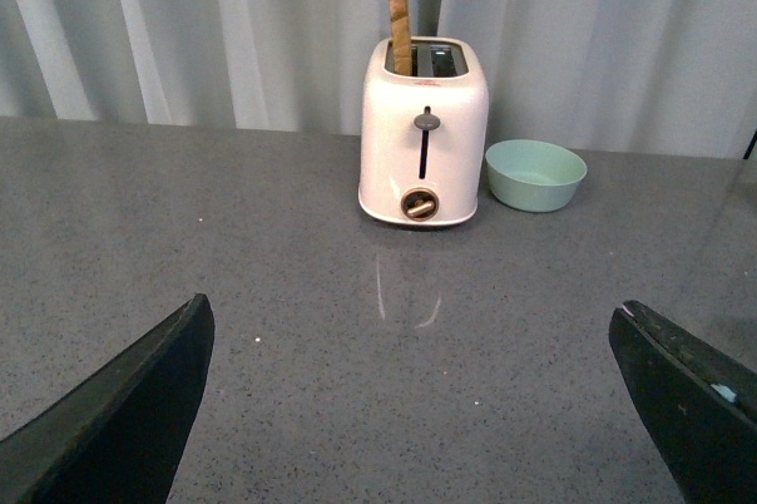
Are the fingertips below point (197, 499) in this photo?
no
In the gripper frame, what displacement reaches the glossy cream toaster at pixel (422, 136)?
right: 1.9 inches, down: 4.3 inches and forward: 14.7 inches
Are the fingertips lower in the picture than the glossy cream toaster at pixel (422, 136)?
yes
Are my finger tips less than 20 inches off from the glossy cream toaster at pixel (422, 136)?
yes
